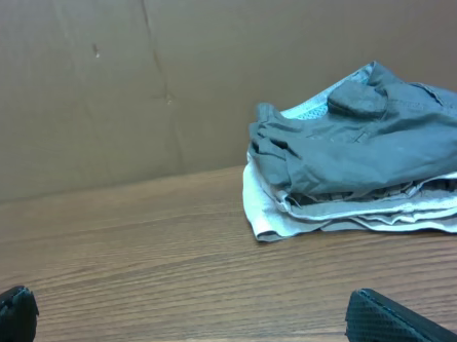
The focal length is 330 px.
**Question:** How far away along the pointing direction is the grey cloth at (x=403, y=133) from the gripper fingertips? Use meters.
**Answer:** Approx. 0.327 m.

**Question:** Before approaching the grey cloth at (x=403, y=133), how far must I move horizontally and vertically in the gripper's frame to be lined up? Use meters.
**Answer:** Right: 0.259 m, down: 0.041 m.

